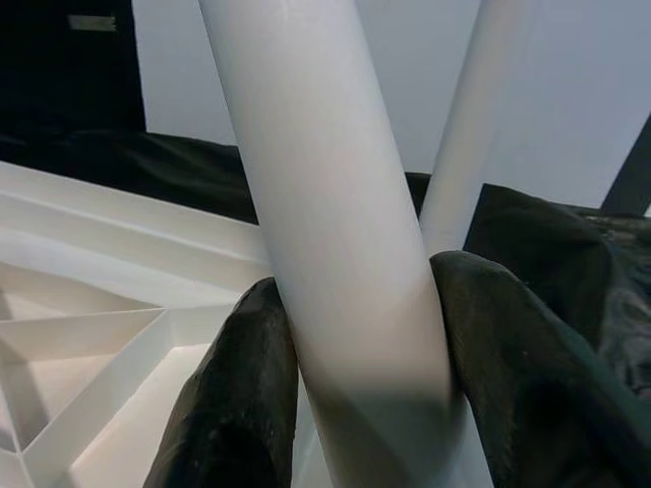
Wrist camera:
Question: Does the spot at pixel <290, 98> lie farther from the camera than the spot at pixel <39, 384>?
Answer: no

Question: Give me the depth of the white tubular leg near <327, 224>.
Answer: about 0.073 m

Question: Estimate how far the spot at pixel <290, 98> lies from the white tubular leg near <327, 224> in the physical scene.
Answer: about 0.023 m

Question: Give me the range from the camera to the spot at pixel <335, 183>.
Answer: about 0.072 m

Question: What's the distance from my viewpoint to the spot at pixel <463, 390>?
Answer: about 0.077 m

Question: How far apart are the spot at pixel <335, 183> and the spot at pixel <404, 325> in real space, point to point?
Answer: about 0.028 m

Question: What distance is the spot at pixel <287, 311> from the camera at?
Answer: about 0.080 m

